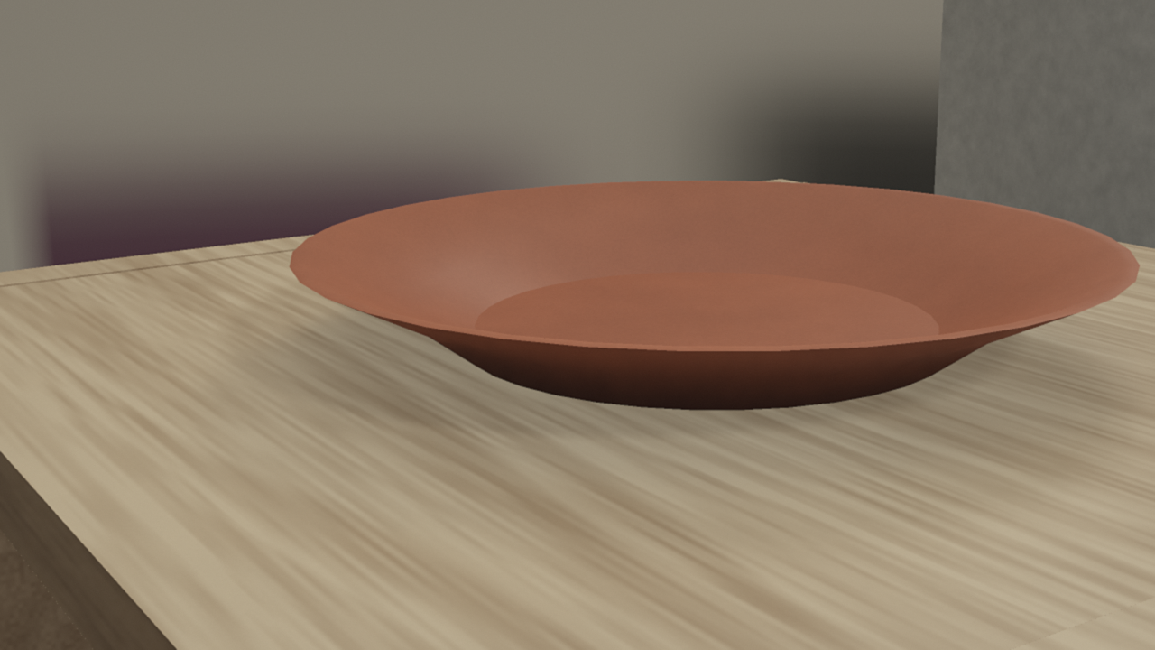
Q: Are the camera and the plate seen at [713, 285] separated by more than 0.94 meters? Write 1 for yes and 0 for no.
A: 0
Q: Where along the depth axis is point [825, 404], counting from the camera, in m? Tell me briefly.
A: Its depth is about 0.296 meters.
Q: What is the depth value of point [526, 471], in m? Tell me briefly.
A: The camera is 0.261 meters from point [526, 471].
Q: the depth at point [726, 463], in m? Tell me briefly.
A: Approximately 0.264 meters.
